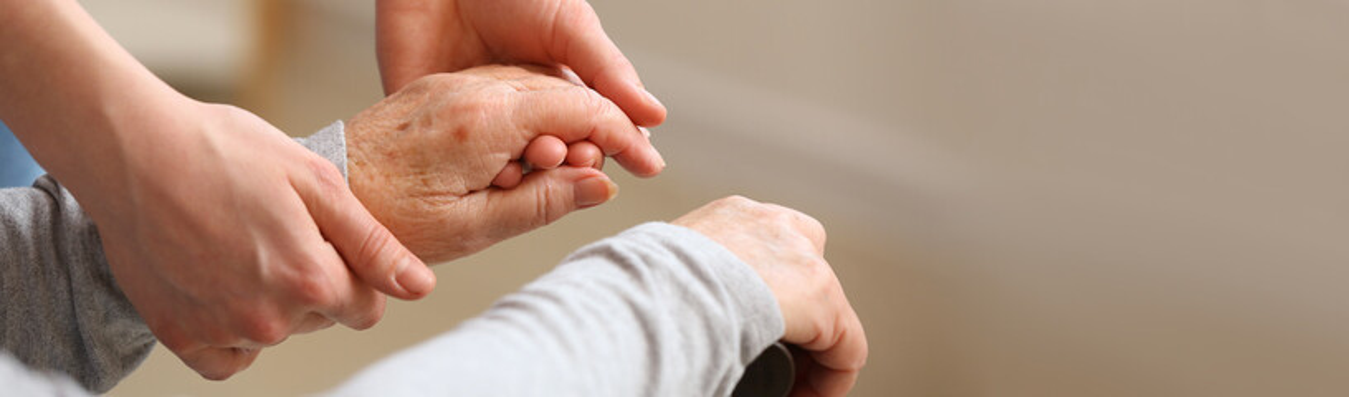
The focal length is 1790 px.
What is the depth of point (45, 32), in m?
1.092
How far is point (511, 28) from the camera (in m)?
1.356
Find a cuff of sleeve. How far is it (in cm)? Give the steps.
Position in the image: (733, 283)
Endpoints: (663, 222), (781, 338)
Apparent size = sqrt((781 - 663)^2 + (338 - 222)^2) = 165 px
True size ≈ 8.5 cm
Distance = focal length * true size / apparent size = 1790 * 8.5 / 165 = 92.2 cm
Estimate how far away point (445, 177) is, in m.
1.224
